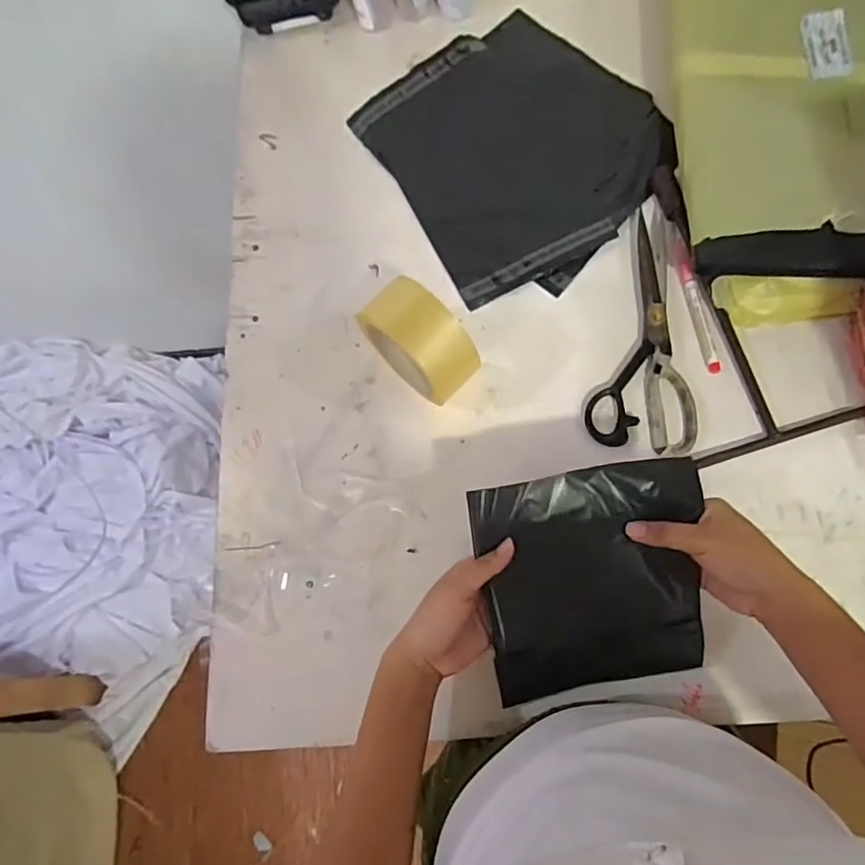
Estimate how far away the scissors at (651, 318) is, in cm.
55.6
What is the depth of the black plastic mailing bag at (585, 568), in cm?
45.5
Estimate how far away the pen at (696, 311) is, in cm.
55.9
